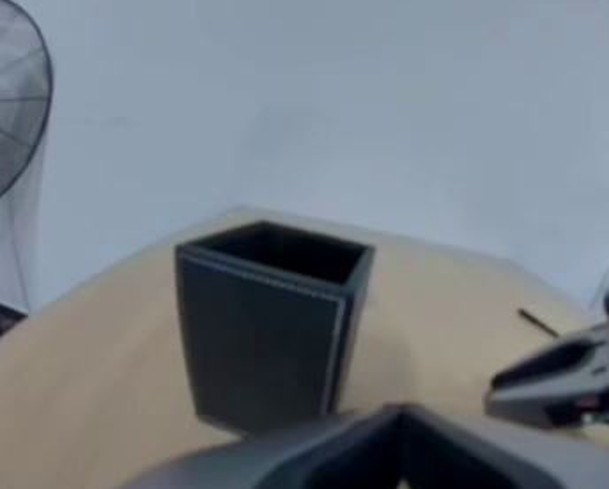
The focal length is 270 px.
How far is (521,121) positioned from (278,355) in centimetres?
103.5

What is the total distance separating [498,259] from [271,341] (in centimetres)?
91.1

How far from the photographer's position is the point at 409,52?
27.17 inches

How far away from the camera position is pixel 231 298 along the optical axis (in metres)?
0.122

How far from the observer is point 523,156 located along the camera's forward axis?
0.704 meters

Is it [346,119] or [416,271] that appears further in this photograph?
[346,119]

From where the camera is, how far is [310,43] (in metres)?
0.728

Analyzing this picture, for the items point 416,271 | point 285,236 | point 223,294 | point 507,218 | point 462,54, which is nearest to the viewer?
point 223,294

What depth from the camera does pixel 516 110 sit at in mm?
671

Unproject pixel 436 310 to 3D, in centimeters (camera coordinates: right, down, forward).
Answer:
(18.7, 9.7, 34.5)

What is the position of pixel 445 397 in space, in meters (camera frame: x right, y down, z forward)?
(0.114, 0.134, 0.185)

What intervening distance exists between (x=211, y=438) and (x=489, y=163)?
972mm

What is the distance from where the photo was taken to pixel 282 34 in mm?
731

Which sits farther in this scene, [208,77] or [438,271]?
[208,77]

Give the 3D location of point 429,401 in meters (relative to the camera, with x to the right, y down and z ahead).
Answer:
(0.096, 0.132, 0.181)

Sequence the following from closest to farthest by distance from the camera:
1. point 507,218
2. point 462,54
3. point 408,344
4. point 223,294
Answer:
point 223,294 < point 408,344 < point 462,54 < point 507,218

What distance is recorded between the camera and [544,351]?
14.8 cm

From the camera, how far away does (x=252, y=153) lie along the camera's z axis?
2.737 feet

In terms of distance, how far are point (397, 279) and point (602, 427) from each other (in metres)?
0.376

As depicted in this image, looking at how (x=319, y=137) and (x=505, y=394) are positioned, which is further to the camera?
(x=319, y=137)

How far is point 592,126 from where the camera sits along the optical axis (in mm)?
611

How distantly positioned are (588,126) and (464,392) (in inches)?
47.01

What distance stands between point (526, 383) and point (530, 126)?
97.2 centimetres
